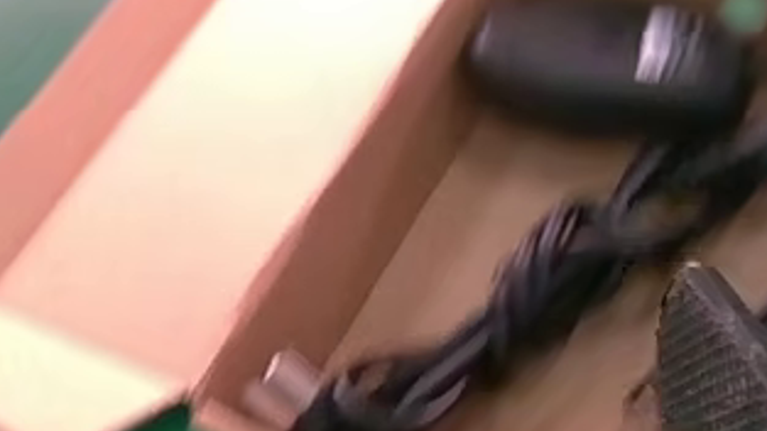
(1) Give the true size of the mouse along its longest axis.
A) 4.1 inches
B) 2.3 inches
Solution: A)
(2) Work out how far the mouse is from the camera's viewpoint.
A) 21.3 inches
B) 29.8 inches
C) 15.2 inches
D) 10.8 inches
Solution: C)
